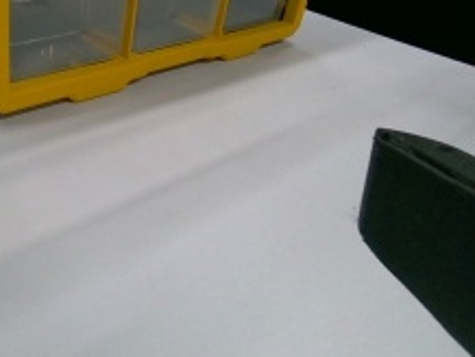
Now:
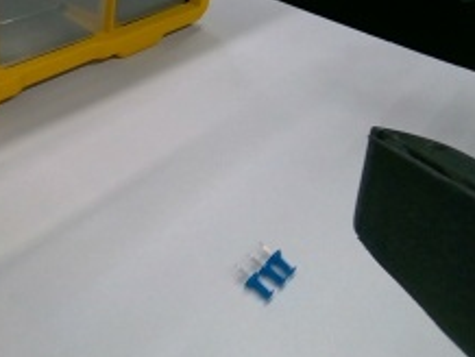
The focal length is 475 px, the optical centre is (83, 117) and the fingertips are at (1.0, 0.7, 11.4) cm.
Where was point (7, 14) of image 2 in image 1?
[142, 10]
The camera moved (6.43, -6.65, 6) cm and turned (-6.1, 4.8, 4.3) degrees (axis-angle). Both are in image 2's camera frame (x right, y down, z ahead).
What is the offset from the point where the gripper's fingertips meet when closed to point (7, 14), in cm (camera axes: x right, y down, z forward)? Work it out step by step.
Same point in image 1: (142, 10)
Lens distortion: small
With the camera's turn undone = (142, 10) rotated by (6.1, -4.8, -4.3) degrees = (93, -47)
Disparity in x = 93 - 7 = 86 px
Pixels from centre = 93 - 83 = 10 px
Depth = (focal length · move right - pixels from centre · move ahead) / disparity = (475 · 6.43 - 10 · 6) / 86 = (3054.25 - 60) / 86 = 2994.25 / 86 = 34.8 cm
Right of the camera = (x - centre x) · depth / focal length = (7 - 83) · 34.8 / 475 = -5.6 cm
Down from the camera = (y - centre y) · depth / focal length = (14 - 117) · 34.8 / 475 = -7.5 cm
Offset = (right, down, depth) - fingertips = (-5.6, -7.5, 34.8) - (1.0, 0.7, 11.4) = (-6.6, -8.2, 23.4) cm
Would the fingertips close on that exact spot? no
